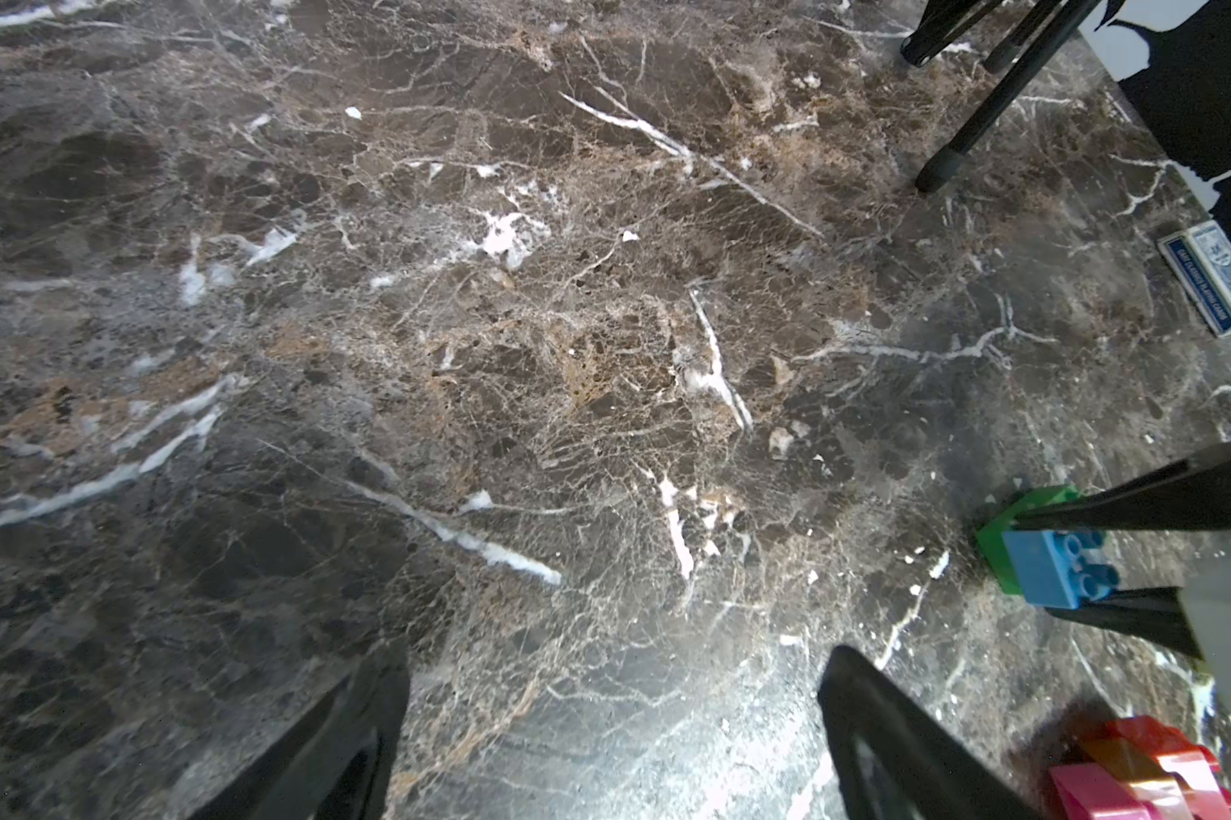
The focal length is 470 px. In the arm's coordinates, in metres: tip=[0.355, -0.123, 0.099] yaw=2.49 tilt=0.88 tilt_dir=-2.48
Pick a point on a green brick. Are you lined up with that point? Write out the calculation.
Green brick: at (992, 550)
Going straight down, the gripper lands at: (537, 637)
Error right in the image ≈ 0.236 m
Error up in the image ≈ 0.033 m
Image right, in the arm's axes = (cos(yaw), sin(yaw)) = (cos(2.49), sin(2.49)) = (-0.795, 0.606)
Image up, in the arm's axes = (-sin(yaw), cos(yaw)) = (-0.606, -0.795)
Move = error right · image right + error up · image up = 0.236 · (-0.795, 0.606) + 0.033 · (-0.606, -0.795) = (-0.208, 0.117) m
Goal = tip + move = (0.355, -0.123) + (-0.208, 0.117) = (0.147, -0.006) m
Distance to move = √((-0.208)² + 0.117²) = 0.239 m
Lined up (within 0.02 m)? 0.239 ≥ 0.02, so no
